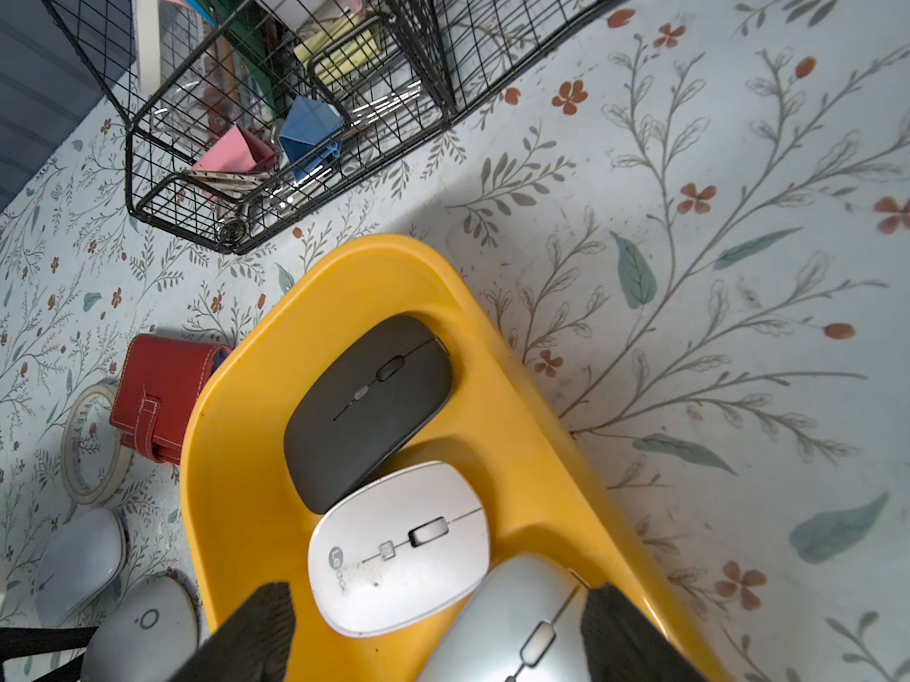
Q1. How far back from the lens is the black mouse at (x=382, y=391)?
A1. It's about 0.202 m away.

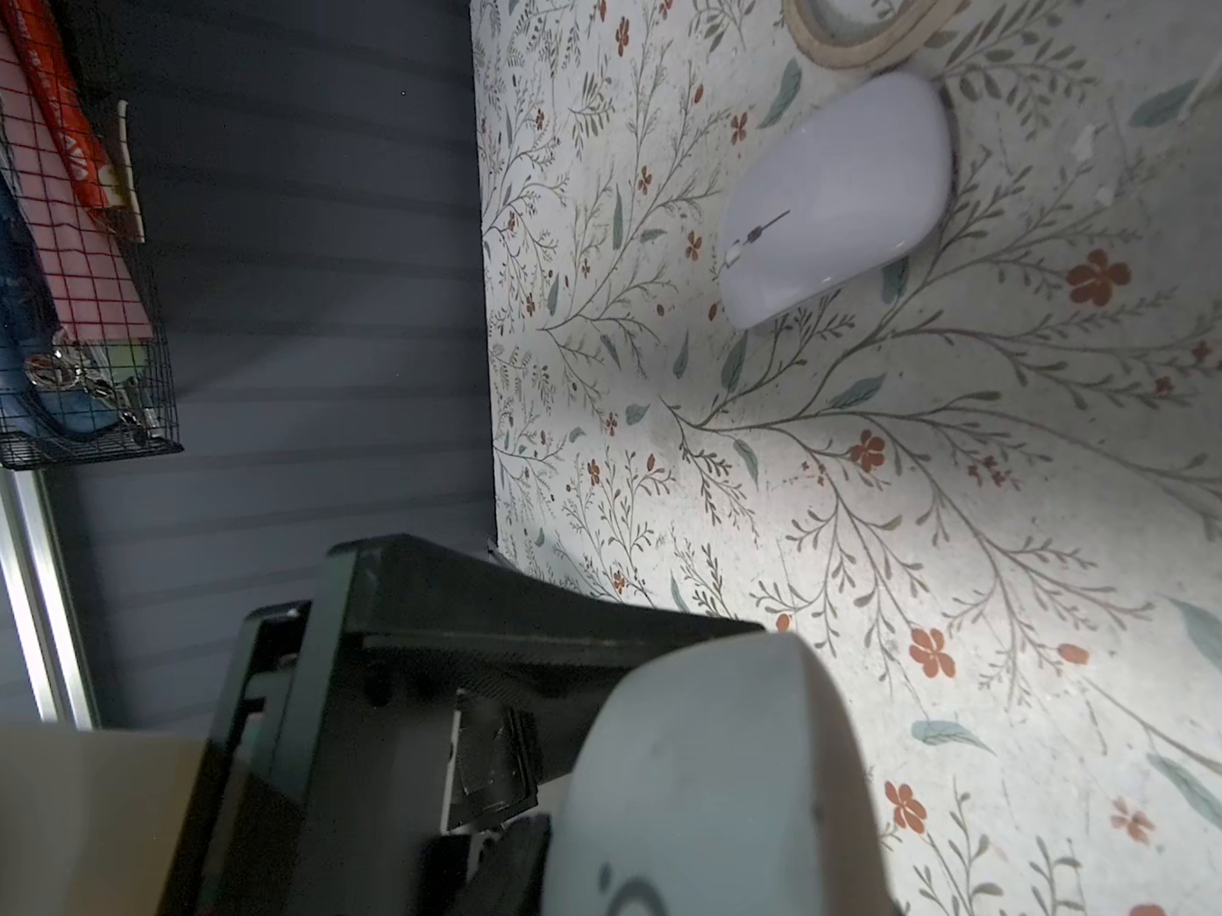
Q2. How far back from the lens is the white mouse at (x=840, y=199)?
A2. It's about 0.201 m away.

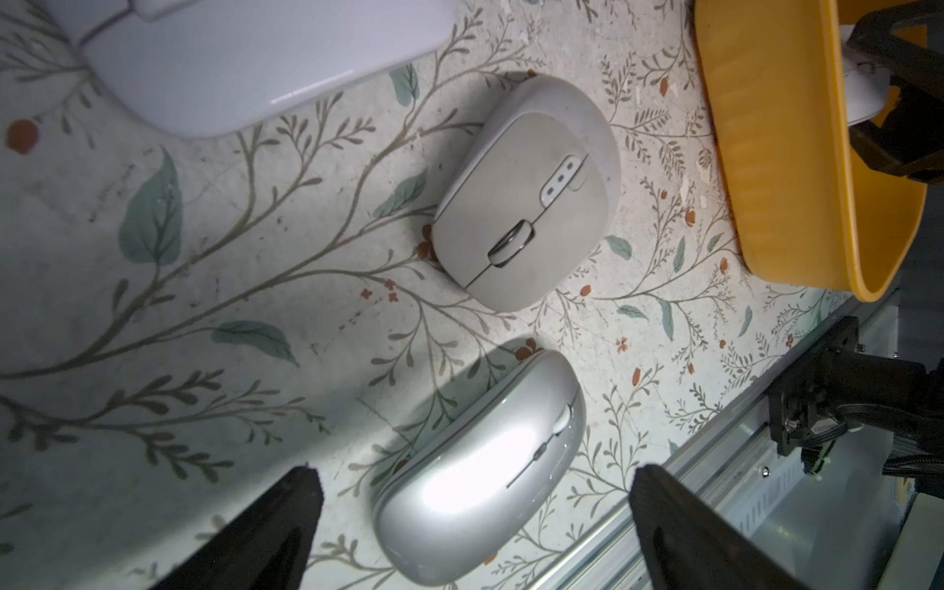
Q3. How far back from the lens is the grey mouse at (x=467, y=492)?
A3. It's about 0.131 m away.

